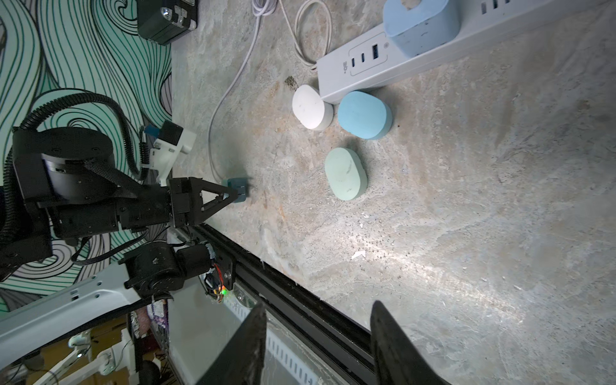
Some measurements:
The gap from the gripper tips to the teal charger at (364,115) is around 18.6 centimeters.
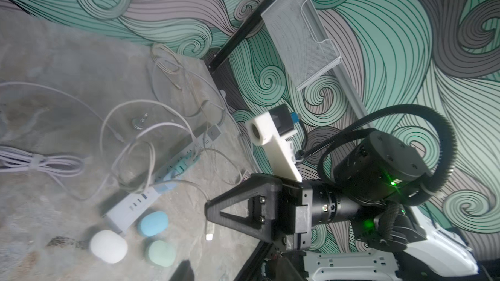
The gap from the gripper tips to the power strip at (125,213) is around 31.9 centimeters.
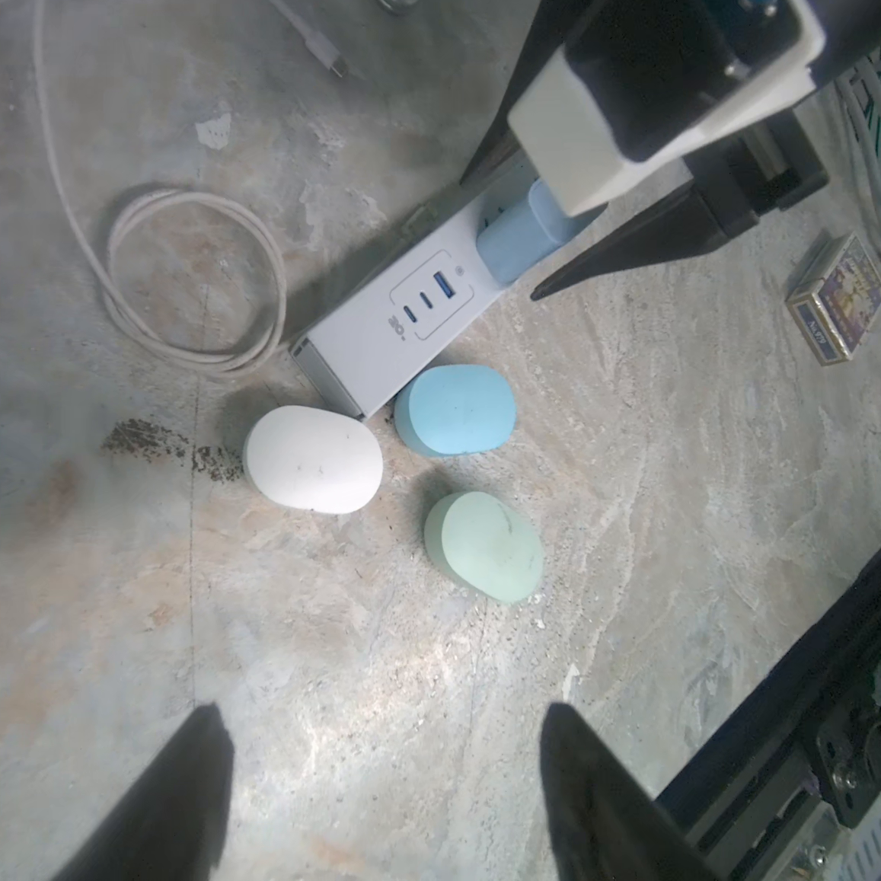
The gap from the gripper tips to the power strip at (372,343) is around 15.4 centimeters.
